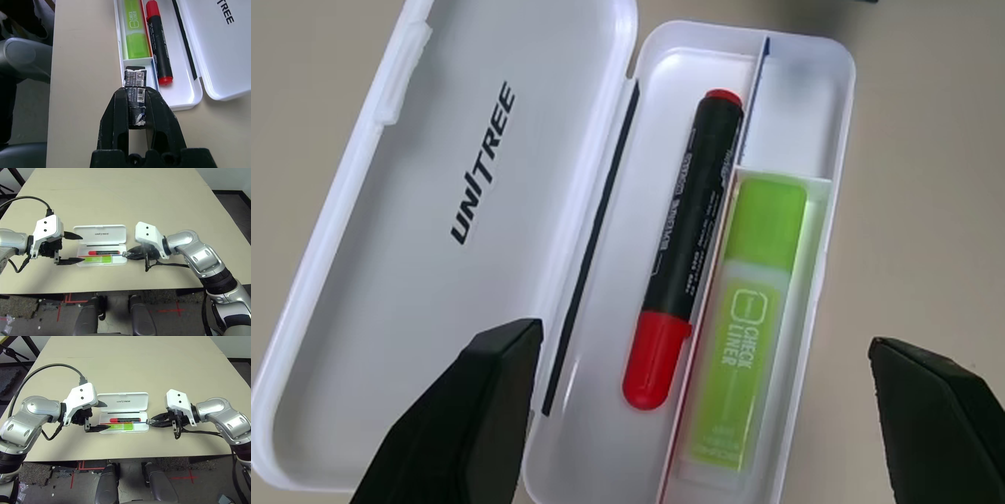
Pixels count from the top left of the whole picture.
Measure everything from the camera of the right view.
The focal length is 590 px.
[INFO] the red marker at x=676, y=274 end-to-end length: 0.121 m
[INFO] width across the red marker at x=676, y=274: 0.017 m
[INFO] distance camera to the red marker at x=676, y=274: 0.202 m
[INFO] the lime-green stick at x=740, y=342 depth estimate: 0.196 m
